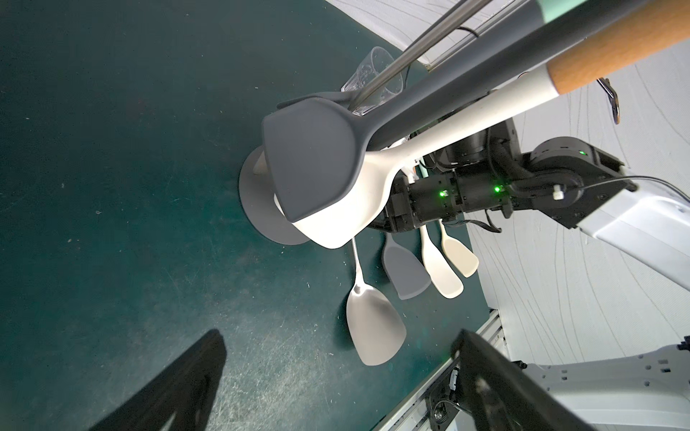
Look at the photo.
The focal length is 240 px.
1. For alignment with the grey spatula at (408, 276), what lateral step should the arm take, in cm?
right 11.8
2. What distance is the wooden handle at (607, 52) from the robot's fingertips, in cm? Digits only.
15.7
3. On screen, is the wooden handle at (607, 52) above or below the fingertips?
above
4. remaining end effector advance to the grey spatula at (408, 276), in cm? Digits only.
26.3
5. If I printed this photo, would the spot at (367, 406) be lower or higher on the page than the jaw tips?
lower
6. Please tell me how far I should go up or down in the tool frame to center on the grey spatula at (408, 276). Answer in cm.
down 20.1
